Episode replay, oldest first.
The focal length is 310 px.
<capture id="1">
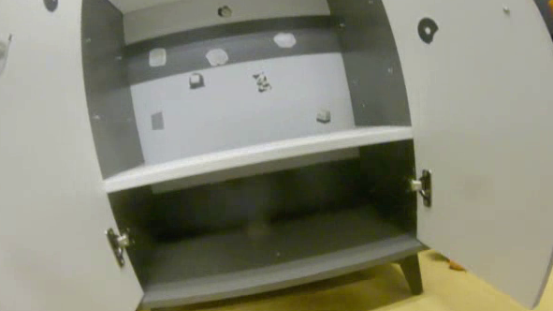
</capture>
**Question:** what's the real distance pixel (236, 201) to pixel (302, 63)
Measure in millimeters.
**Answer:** 376 millimeters

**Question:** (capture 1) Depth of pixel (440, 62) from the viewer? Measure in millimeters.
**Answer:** 315 millimeters

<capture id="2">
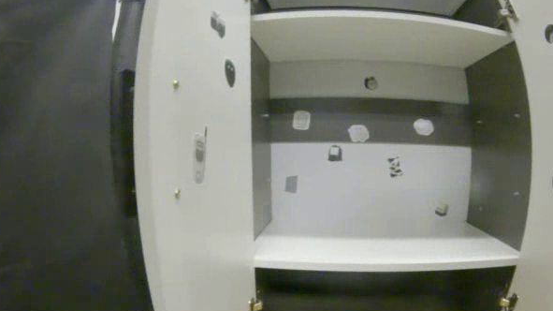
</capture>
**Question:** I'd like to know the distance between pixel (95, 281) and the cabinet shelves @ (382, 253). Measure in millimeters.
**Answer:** 896 millimeters

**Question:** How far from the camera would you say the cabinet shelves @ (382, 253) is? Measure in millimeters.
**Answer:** 428 millimeters

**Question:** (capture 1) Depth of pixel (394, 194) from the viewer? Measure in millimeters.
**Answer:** 484 millimeters

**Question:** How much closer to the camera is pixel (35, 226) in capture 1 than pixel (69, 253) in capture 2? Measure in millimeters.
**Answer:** 530 millimeters

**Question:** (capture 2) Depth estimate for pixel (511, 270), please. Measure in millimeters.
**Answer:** 346 millimeters

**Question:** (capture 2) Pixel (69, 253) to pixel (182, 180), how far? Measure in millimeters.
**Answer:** 804 millimeters

